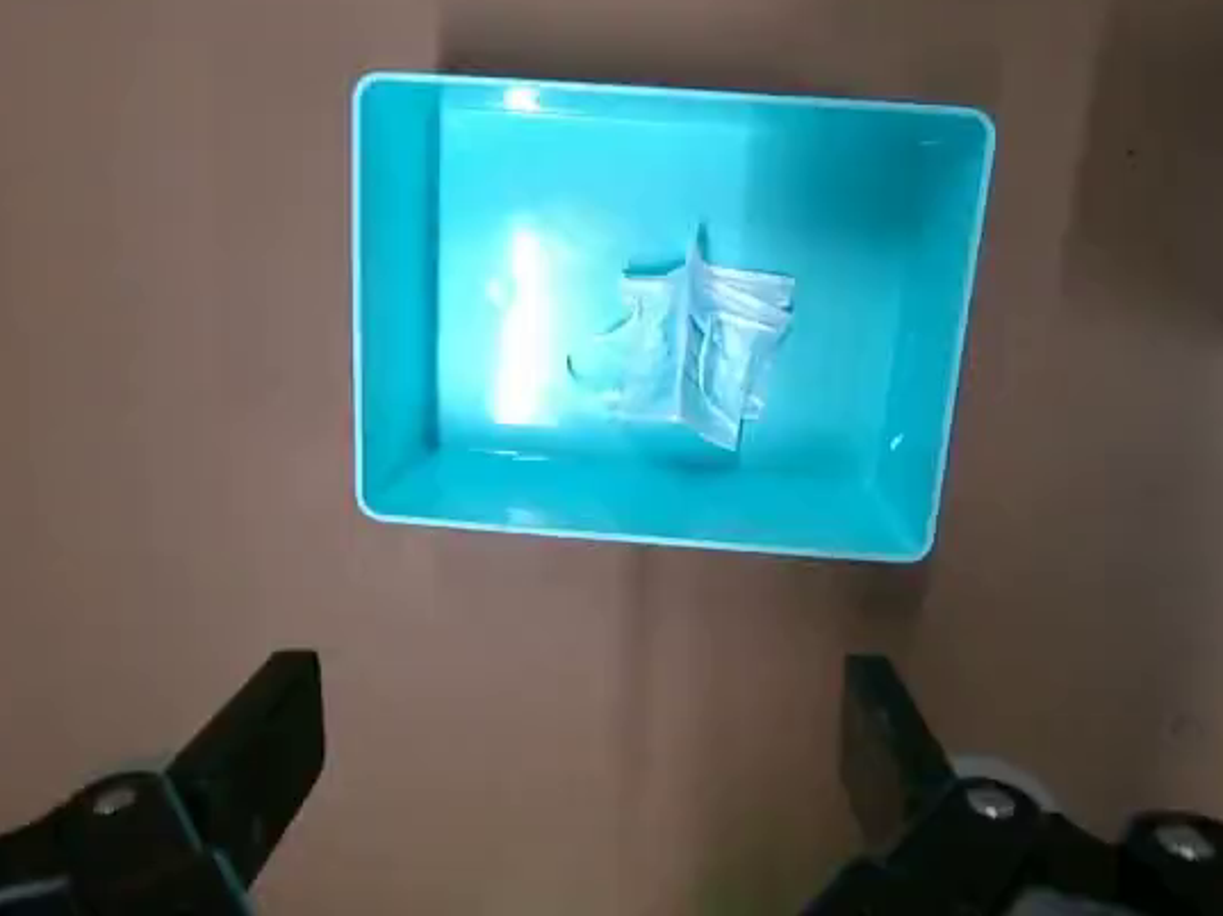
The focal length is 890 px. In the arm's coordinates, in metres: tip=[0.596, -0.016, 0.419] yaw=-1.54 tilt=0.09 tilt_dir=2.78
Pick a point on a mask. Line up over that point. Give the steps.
Mask: at (688, 347)
Going straight down, the gripper lands at: (654, 325)
Error right in the image ≈ 0.022 m
Error up in the image ≈ -0.014 m
Image right, in the arm's axes = (cos(yaw), sin(yaw)) = (cos(-1.54), sin(-1.54)) = (0.031, -1.000)
Image up, in the arm's axes = (-sin(yaw), cos(yaw)) = (1.000, 0.031)
Move = error right * image right + error up * image up = 0.022 * (0.031, -1.000) + (-0.014) * (1.000, 0.031) = (-0.013, -0.022) m
Goal = tip + move = (0.596, -0.016) + (-0.013, -0.022) = (0.583, -0.038) m
Distance to move = sqrt((-0.013)^2 + (-0.022)^2) = 0.026 m
Lined up to begin with (within 0.02 m)? 0.026 >= 0.02, so no
